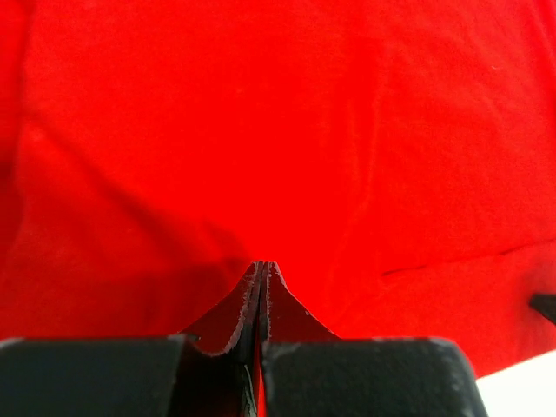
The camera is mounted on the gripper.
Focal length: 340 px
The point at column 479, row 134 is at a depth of 10 inches.
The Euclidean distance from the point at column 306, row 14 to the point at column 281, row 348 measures 7 inches.
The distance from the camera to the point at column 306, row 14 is 7 inches.
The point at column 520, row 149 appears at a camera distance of 12 inches.
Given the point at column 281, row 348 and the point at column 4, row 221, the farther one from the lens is the point at column 4, row 221.
